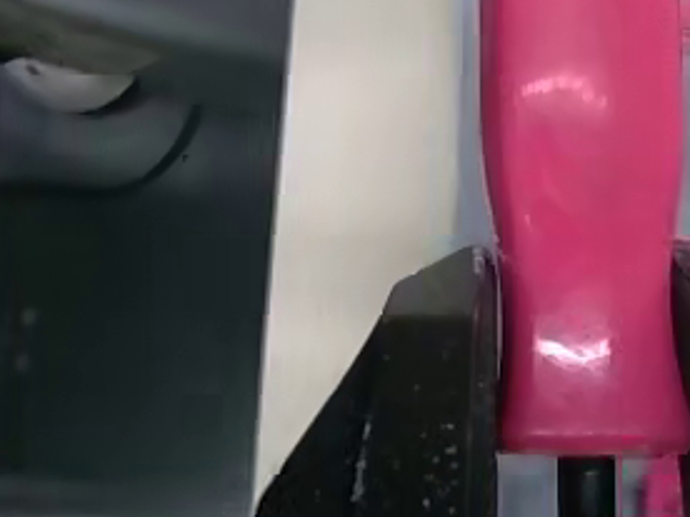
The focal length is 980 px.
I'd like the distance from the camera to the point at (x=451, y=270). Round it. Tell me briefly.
About 9 centimetres.
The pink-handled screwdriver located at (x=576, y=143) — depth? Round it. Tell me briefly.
9 centimetres from the camera.
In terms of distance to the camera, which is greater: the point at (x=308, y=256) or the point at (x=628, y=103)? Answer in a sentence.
It would be the point at (x=308, y=256).
